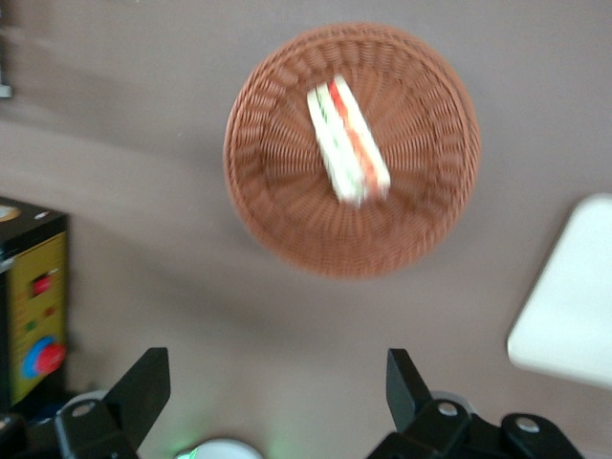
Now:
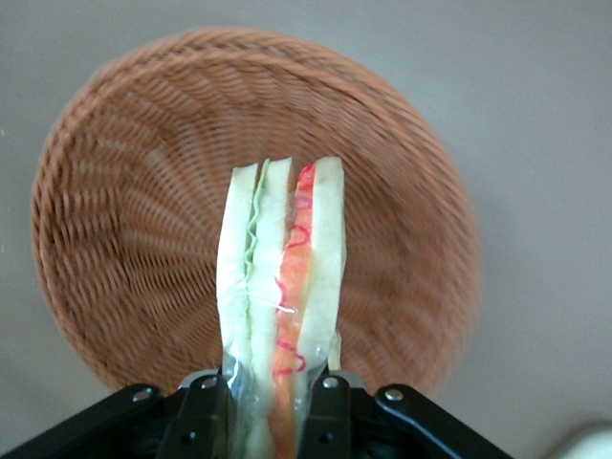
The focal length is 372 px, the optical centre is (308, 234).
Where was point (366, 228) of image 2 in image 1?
[409, 120]
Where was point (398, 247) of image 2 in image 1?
[430, 126]
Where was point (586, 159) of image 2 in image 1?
[523, 40]
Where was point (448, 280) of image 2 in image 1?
[464, 128]
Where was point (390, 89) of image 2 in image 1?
[406, 33]
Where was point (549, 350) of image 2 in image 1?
[538, 163]
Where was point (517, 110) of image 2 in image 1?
[476, 24]
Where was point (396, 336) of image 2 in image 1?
[444, 177]
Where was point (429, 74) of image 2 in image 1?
[421, 20]
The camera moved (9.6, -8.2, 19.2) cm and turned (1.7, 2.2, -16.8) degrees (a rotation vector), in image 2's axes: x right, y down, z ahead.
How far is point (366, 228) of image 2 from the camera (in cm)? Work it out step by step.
Match in image 1: (409, 120)
Lens distortion: small
With the camera's turn undone = (409, 120) rotated by (-1.7, -2.2, 16.8) degrees = (420, 164)
Parallax in y = 164 - 228 = -64 px
Pixels from centre = 164 - 234 = -70 px
Depth = (focal length * move down - pixels from centre * move ahead) / parallax = (372 * (-8.2) - (-70) * 19.2) / (-64) = (-3050.4 - (-1344)) / (-64) = -1706.4 / (-64) = 26.7 cm
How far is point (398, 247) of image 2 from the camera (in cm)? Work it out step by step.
Match in image 1: (430, 126)
Lens distortion: small
With the camera's turn undone = (430, 126) rotated by (-1.7, -2.2, 16.8) degrees = (438, 176)
Parallax in y = 176 - 247 = -71 px
Pixels from centre = 176 - 234 = -58 px
Depth = (focal length * move down - pixels from centre * move ahead) / parallax = (372 * (-8.2) - (-58) * 19.2) / (-71) = (-3050.4 - (-1113.6)) / (-71) = -1936.8 / (-71) = 27.3 cm
